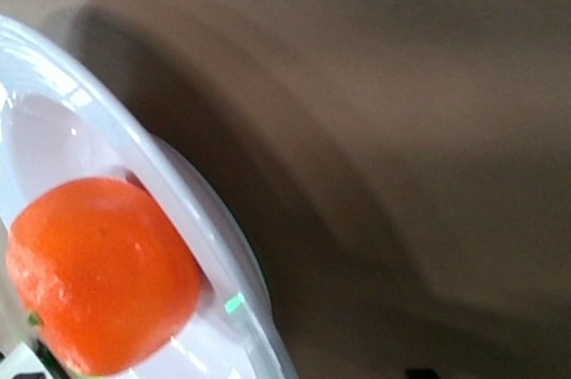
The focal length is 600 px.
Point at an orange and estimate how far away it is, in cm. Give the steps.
Location: (106, 278)
Edges: (48, 193), (154, 350)
Span in the image = √((154 − 48)² + (350 − 193)²) = 189 px
Real span ≈ 6.7 cm
Depth = focal length × real span / span in the image = 600 × 6.7 / 189 = 21.3 cm
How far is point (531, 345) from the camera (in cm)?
13.2
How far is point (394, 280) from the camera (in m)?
0.157
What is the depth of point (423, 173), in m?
0.132
